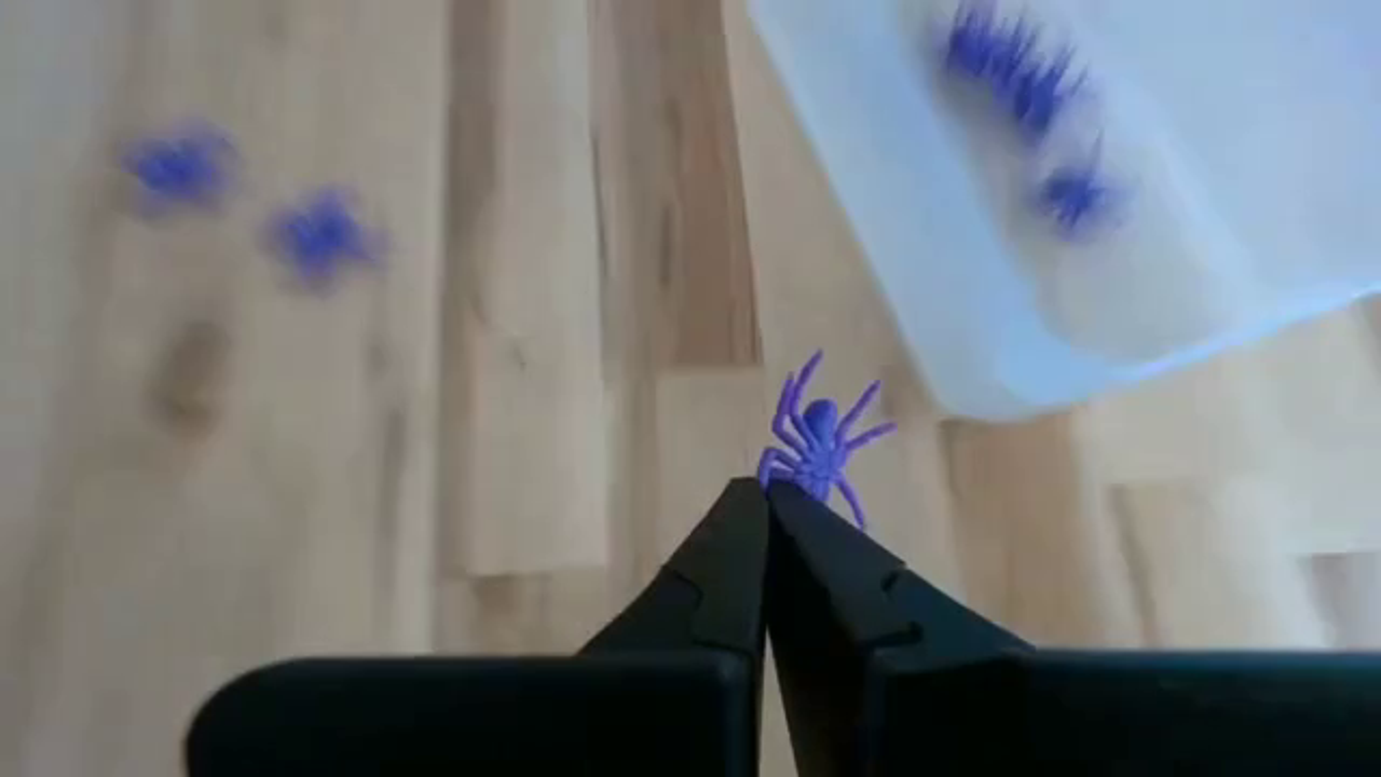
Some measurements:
Q: How far away does the purple spider at x=180, y=162 sit from the point where this was shot? Reply in plain English.
A: From where the picture was taken, the purple spider at x=180, y=162 is about 0.200 meters away.
Q: What's the minimum gripper opening that fits around the purple spider at x=180, y=162? Reply in plain English.
A: The width of the purple spider at x=180, y=162 is 0.027 meters.
